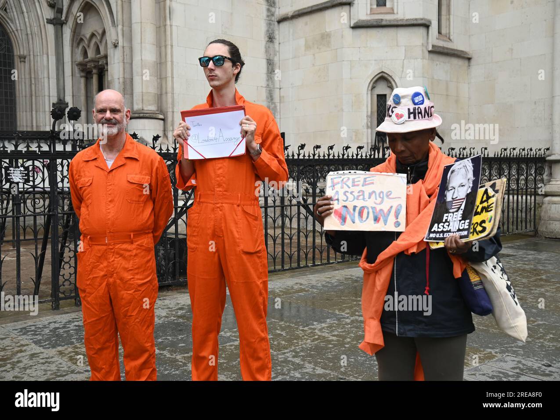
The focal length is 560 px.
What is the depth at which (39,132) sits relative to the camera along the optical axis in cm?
1494

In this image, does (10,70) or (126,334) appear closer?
(126,334)

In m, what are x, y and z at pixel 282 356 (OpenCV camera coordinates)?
(0.02, 1.33, 5.04)

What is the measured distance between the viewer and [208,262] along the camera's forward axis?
3.47m

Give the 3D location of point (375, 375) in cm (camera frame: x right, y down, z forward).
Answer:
(79, 136, 458)

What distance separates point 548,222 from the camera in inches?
530

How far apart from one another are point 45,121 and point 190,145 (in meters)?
16.3

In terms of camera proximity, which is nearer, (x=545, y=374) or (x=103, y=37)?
(x=545, y=374)

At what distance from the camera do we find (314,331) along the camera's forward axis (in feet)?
19.3

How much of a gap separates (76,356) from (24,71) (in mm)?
15516

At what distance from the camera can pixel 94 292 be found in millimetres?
3399

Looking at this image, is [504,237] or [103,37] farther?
[103,37]

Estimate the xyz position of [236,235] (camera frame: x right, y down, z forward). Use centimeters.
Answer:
(-27, 16, 342)

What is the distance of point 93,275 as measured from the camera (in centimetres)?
341

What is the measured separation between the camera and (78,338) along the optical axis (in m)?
5.72

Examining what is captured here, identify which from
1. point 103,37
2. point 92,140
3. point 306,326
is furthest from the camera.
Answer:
point 103,37

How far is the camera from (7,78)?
59.2 ft

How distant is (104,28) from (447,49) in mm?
9755

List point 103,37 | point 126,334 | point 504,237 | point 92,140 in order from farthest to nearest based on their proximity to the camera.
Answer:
point 103,37 > point 504,237 > point 92,140 > point 126,334

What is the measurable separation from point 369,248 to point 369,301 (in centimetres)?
27

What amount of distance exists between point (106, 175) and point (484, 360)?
360cm

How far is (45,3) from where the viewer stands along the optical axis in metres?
17.5

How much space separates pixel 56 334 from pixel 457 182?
188 inches
